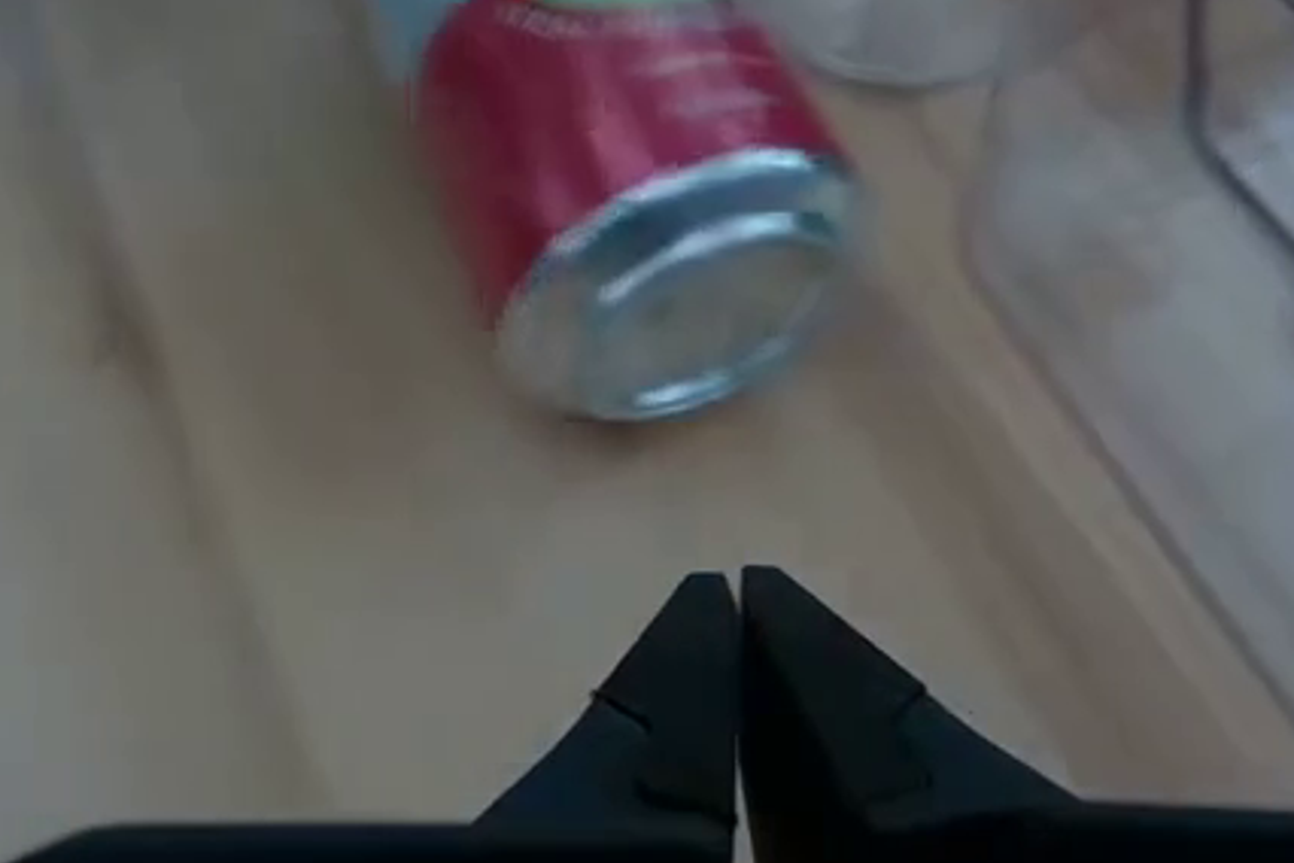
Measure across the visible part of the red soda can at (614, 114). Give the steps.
Actual size: about 6.1 cm
Endpoints: (445, 181), (773, 52)
Size in the image = sqrt((773 - 445)^2 + (181 - 52)^2) = 352 px
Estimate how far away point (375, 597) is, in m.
0.182
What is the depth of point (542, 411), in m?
0.196
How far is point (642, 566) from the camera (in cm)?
18.2
